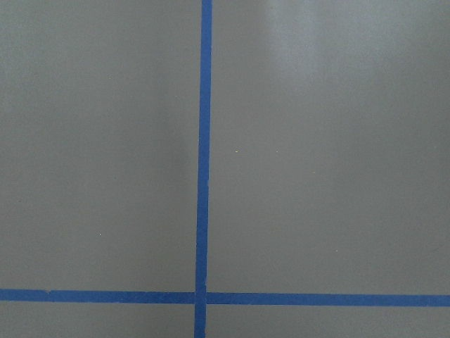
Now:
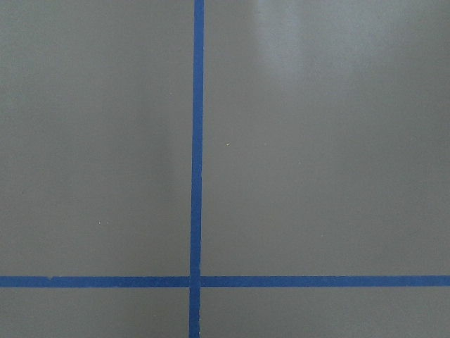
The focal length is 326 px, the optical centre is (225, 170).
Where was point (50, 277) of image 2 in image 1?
[48, 291]
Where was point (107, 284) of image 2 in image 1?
[107, 299]
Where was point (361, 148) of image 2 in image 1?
[380, 157]
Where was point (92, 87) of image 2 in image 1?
[92, 89]
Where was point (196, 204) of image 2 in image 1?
[202, 215]
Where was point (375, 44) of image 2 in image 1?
[397, 42]
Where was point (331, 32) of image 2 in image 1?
[350, 30]
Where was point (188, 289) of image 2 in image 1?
[193, 305]
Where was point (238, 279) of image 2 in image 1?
[247, 296]
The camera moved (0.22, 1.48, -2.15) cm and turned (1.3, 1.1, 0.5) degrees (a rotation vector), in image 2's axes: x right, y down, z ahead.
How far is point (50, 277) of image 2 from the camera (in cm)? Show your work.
Same point in image 1: (48, 291)
Lens distortion: small
Corrected for the turn = (48, 291) rotated by (-1.3, -1.1, -0.5) degrees = (39, 302)
Disparity in y = 302 − 277 = 25 px
Pixels from centre = 302 − 170 = 132 px
Depth = (focal length × move down − pixels from centre × move ahead) ÷ disparity = (326 × 1.48 − 132 × (-2.15)) ÷ 25 = (482.48 − (-283.8)) ÷ 25 = 766.28 ÷ 25 = 30.7 cm
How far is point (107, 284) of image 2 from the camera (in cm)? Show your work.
Same point in image 1: (107, 299)
Lens distortion: small
Corrected for the turn = (107, 299) rotated by (-1.3, -1.1, -0.5) degrees = (100, 310)
Disparity in y = 310 − 284 = 26 px
Pixels from centre = 310 − 170 = 140 px
Depth = (focal length × move down − pixels from centre × move ahead) ÷ disparity = (326 × 1.48 − 140 × (-2.15)) ÷ 26 = (482.48 − (-301)) ÷ 26 = 783.48 ÷ 26 = 30.1 cm
